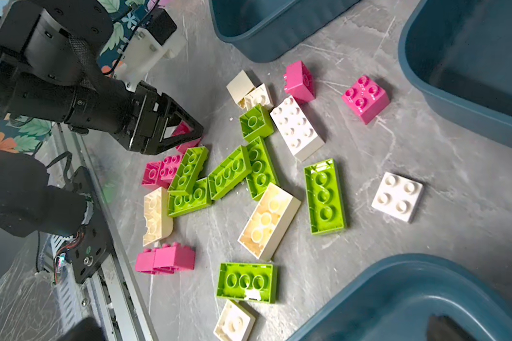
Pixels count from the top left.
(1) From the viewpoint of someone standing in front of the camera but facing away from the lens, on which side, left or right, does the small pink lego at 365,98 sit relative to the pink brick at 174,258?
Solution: right
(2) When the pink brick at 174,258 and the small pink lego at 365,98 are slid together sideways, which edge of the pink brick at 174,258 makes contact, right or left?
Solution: right
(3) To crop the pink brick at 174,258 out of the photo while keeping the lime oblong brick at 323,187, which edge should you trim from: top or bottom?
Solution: bottom
